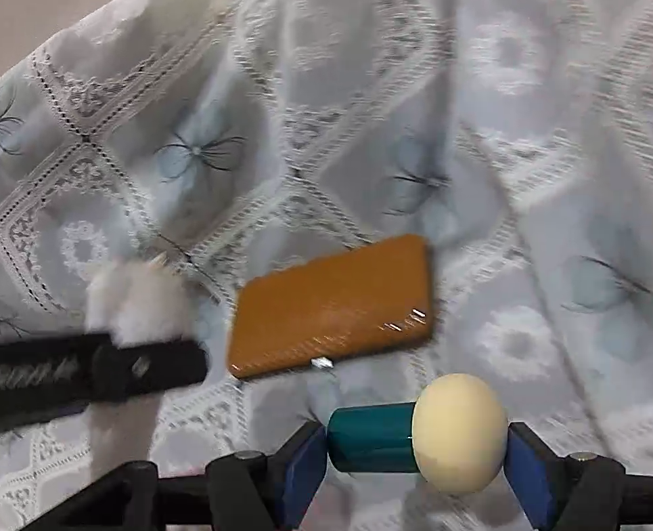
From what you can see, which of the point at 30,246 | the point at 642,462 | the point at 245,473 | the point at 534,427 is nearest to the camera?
the point at 245,473

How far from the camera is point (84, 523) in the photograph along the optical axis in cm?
7.5

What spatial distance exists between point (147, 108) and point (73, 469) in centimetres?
30.4

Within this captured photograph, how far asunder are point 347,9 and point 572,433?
0.263 m

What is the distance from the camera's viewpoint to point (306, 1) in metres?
0.272

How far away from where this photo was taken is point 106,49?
291 millimetres

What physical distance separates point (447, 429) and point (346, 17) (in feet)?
0.790

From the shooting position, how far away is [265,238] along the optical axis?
377 mm

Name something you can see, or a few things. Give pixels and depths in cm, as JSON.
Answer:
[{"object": "teal cylinder", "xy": [371, 441], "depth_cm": 14.1}, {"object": "orange case", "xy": [334, 305], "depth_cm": 33.6}]

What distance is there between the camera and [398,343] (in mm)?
301

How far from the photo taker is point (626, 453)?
0.188 m

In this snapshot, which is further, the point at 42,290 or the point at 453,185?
the point at 42,290

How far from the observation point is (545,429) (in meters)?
0.225

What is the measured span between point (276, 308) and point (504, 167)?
0.623 feet

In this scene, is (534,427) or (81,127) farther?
(81,127)

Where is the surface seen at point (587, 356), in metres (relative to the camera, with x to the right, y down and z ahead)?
(0.125, 0.043, 0.221)

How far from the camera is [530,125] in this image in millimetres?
234

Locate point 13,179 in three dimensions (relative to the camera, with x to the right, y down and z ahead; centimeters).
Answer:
(-24.2, -7.0, 33.3)
